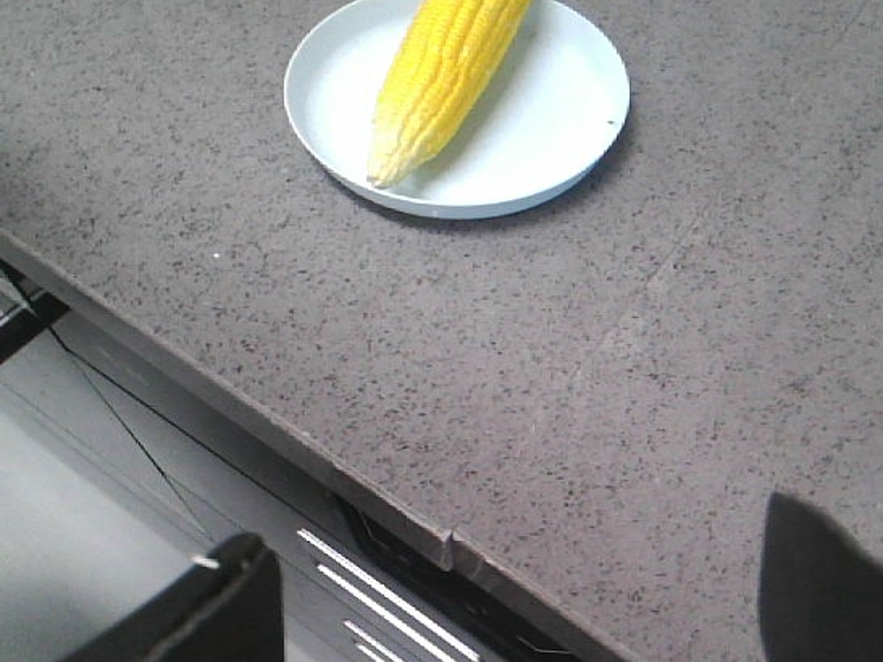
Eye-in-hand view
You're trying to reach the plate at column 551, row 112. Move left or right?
Right
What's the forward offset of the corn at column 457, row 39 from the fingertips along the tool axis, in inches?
Around 13.0 in
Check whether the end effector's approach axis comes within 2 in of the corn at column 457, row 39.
No
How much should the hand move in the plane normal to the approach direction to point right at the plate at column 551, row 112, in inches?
0.6 in to the right; 1.9 in up
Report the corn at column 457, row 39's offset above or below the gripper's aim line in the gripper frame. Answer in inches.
3.3 in up
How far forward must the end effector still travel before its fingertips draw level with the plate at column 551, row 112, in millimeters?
Around 368 mm
